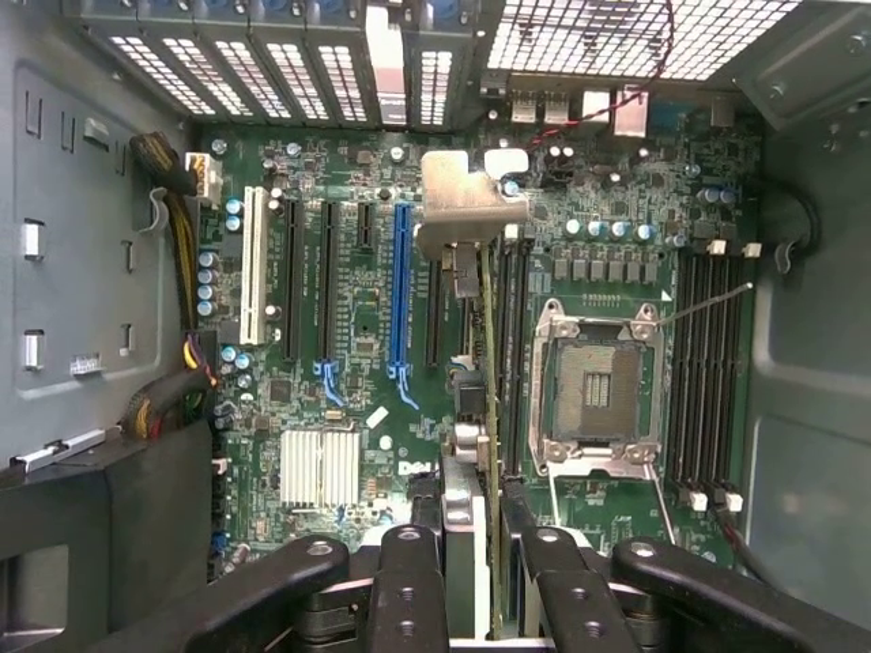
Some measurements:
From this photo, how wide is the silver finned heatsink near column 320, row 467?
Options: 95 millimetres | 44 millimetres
44 millimetres
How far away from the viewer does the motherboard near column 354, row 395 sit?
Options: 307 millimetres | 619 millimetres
307 millimetres
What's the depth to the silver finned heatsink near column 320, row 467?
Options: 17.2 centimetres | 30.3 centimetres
30.3 centimetres
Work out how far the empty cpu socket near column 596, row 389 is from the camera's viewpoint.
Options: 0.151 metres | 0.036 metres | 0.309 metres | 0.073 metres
0.309 metres
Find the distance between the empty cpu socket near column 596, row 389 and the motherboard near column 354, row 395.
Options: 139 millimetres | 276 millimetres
139 millimetres
